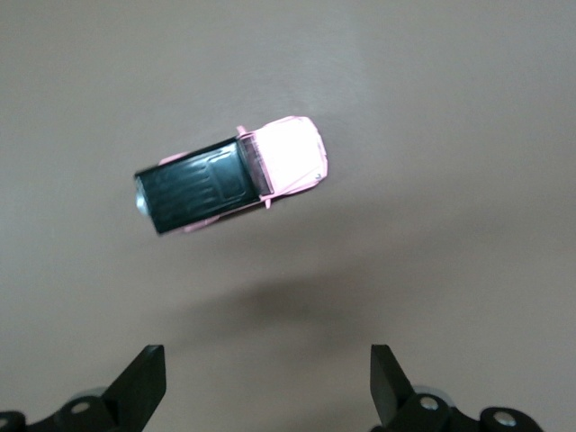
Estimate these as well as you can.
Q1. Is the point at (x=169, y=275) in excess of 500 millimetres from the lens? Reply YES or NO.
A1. NO

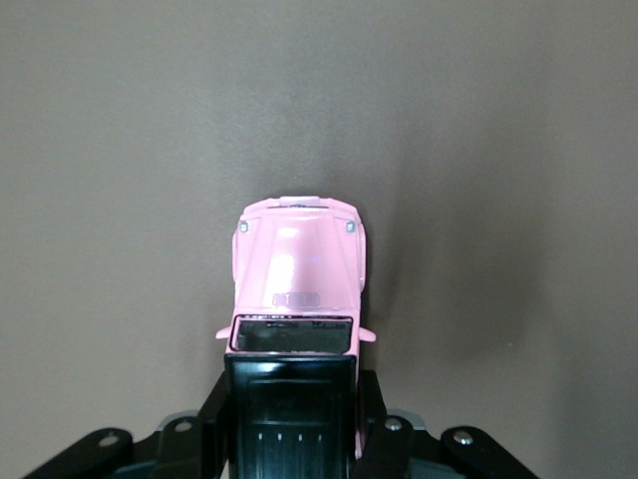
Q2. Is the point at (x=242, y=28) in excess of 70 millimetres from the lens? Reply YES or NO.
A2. YES

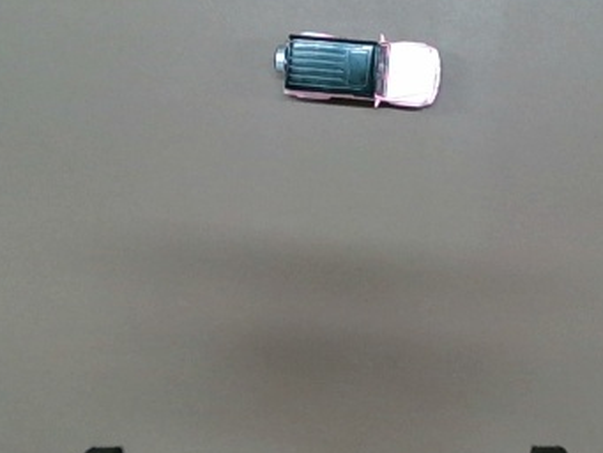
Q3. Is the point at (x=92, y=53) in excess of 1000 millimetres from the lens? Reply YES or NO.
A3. NO

